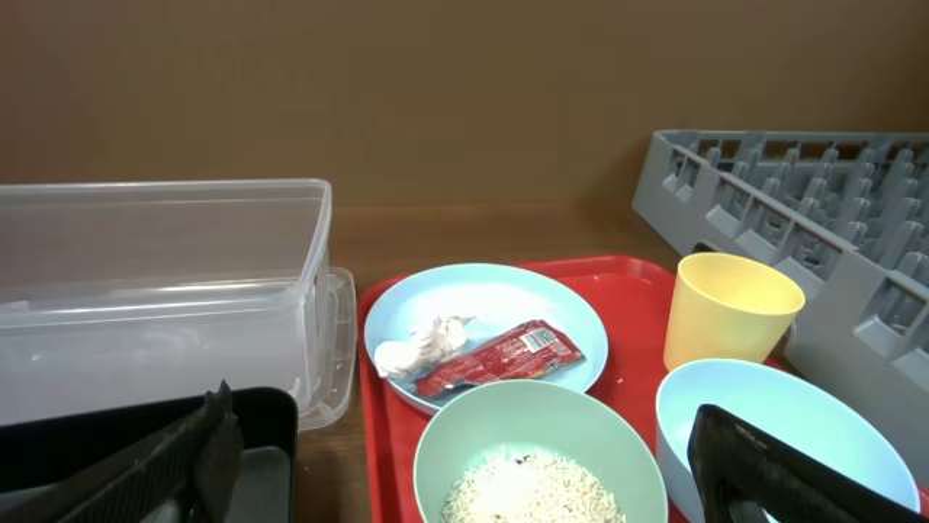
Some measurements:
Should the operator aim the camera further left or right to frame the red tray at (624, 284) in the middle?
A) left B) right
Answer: B) right
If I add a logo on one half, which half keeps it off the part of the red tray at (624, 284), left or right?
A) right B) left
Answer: B) left
